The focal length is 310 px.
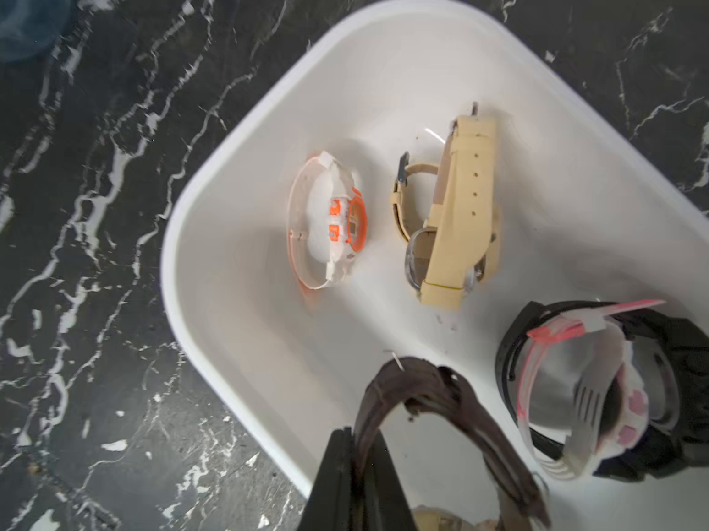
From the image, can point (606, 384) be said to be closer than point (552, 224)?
Yes

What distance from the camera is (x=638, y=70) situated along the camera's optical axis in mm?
176

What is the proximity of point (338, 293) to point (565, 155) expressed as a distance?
0.407 feet

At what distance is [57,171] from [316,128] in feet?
0.58

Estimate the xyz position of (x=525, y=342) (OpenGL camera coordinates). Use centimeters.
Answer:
(8.3, -3.5, -14.8)

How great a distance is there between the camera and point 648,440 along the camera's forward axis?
126 mm

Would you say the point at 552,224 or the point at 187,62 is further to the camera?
the point at 187,62

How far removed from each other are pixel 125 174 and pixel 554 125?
23.1 cm

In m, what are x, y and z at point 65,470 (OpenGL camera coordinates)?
(-0.170, -0.113, -0.184)

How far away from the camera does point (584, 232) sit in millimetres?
150

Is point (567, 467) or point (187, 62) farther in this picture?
point (187, 62)

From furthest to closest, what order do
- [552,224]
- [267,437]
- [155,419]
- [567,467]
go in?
[155,419], [552,224], [567,467], [267,437]

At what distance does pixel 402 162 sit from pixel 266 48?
0.360ft

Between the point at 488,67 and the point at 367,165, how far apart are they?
74 mm

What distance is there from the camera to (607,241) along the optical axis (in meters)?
0.14

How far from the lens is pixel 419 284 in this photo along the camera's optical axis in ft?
0.49

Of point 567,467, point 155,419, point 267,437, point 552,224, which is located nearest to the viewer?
point 267,437

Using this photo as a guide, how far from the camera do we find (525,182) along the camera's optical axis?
0.16 meters

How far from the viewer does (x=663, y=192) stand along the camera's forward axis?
10.9 centimetres

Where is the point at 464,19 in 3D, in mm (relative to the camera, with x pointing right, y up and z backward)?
(44, 91, -122)

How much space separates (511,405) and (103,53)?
0.30 m

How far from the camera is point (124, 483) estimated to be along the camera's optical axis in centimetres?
18.1

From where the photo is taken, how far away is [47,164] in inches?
7.70
